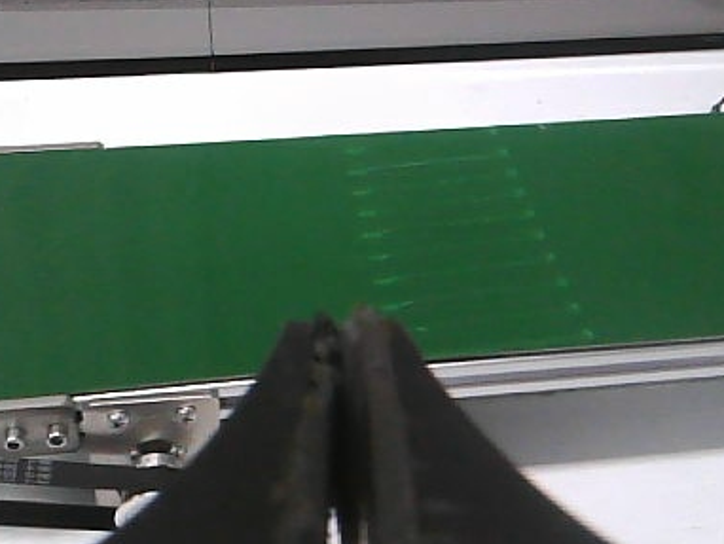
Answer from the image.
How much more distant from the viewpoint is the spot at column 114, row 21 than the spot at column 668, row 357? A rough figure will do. 220 mm
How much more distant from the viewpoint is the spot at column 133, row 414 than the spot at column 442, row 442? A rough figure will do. 265 mm
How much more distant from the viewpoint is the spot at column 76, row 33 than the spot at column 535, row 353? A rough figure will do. 229 mm
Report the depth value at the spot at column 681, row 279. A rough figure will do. 395 mm
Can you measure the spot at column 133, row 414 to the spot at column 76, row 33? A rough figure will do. 341 mm
